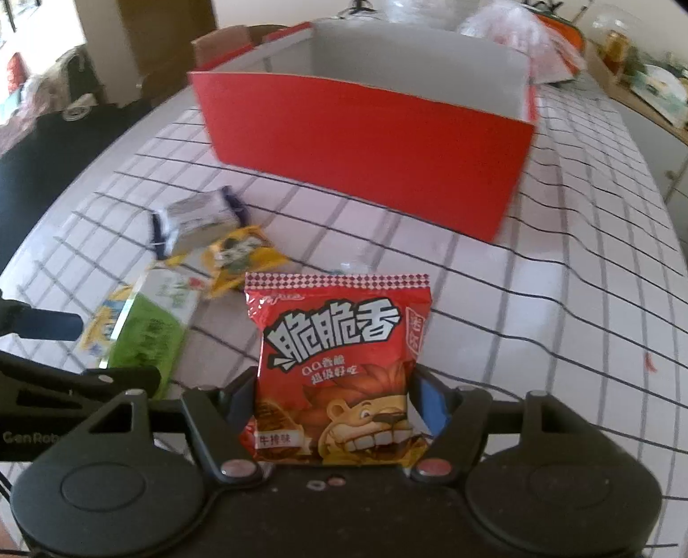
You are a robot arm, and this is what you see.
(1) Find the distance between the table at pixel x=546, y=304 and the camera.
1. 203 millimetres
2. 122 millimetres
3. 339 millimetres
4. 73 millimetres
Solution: 1. 203 millimetres
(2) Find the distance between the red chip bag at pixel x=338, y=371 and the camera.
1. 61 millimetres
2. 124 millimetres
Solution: 2. 124 millimetres
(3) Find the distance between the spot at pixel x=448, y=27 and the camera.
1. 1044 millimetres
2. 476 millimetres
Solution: 2. 476 millimetres
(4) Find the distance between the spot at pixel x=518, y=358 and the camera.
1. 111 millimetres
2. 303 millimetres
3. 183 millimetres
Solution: 3. 183 millimetres
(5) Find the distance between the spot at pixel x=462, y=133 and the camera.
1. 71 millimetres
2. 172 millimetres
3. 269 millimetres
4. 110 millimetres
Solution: 2. 172 millimetres
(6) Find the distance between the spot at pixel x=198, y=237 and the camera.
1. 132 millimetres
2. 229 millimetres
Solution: 2. 229 millimetres
